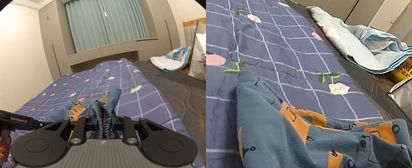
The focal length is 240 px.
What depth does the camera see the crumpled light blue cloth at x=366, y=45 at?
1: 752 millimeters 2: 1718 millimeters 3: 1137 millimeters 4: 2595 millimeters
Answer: 3
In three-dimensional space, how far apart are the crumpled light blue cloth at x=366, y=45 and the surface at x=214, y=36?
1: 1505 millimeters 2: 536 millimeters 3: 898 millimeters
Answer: 3
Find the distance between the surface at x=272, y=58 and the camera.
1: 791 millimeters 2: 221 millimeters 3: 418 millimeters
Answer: 3
